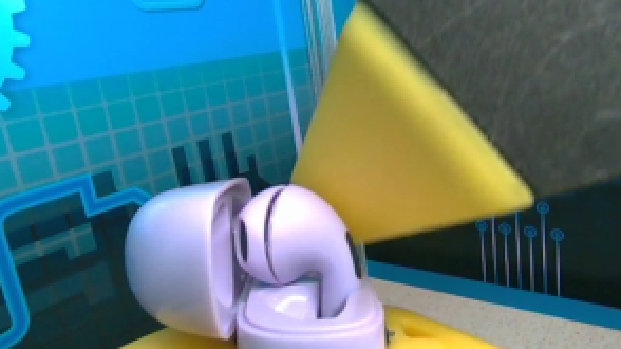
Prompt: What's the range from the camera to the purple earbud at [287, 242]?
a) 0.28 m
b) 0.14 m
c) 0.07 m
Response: c)

